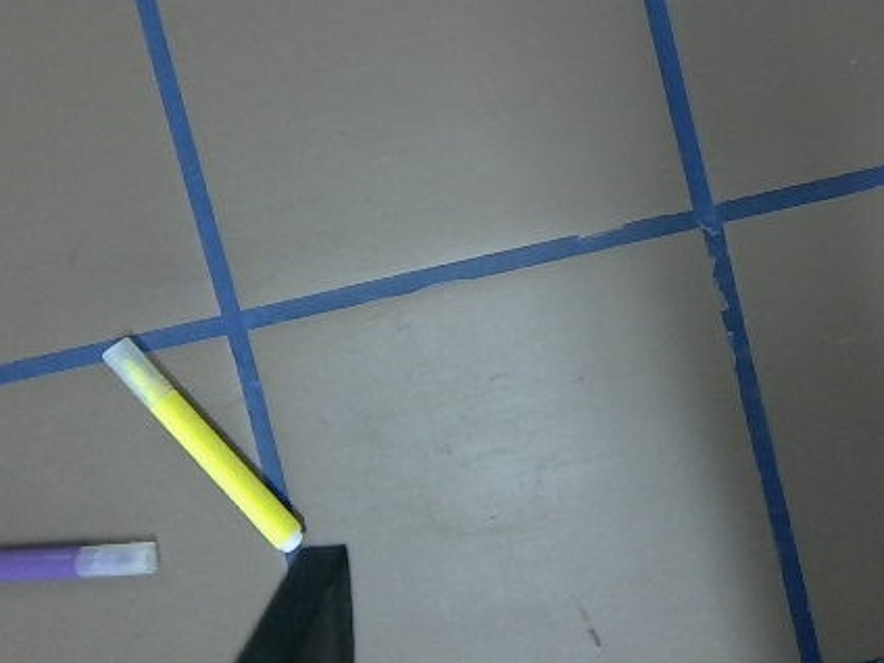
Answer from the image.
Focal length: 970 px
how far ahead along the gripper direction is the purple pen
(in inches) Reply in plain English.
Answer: 11.9 inches.
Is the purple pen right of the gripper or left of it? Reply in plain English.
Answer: Should be left.
